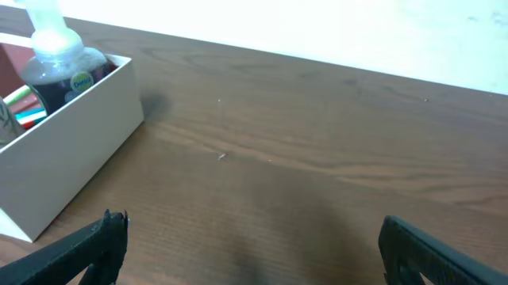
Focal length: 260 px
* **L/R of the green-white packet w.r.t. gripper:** Left
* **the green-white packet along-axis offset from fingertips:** 153 mm
